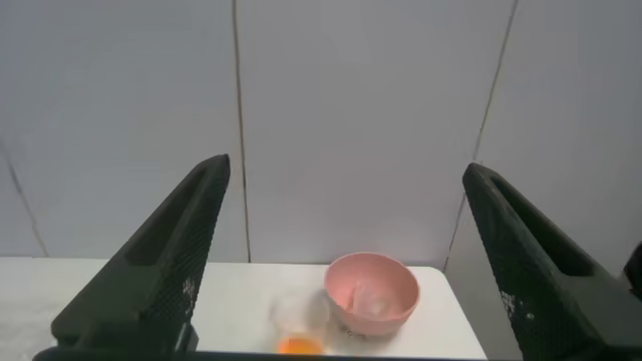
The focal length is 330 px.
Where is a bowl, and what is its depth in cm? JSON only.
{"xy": [368, 276], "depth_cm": 58.1}
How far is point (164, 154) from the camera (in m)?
0.552
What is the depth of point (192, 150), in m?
0.551
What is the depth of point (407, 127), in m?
0.549
